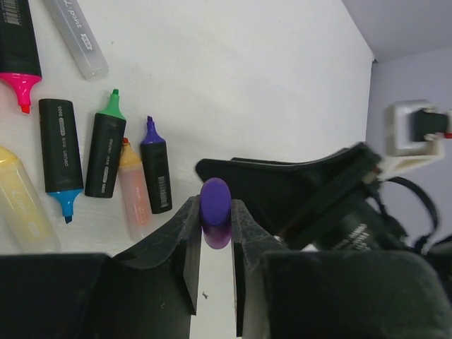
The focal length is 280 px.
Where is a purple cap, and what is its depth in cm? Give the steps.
Location: (215, 200)
Endpoints: (215, 177), (215, 248)
Span in the image = 248 - 177 = 71 px
Physical span ≈ 3.5 cm
Depth = focal length · physical span / span in the image = 280 · 3.5 / 71 = 13.8 cm
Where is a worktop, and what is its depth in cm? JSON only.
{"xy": [247, 70], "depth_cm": 39.7}
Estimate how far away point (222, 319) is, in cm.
36.4
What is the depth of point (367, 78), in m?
0.775
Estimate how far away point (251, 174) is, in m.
0.194
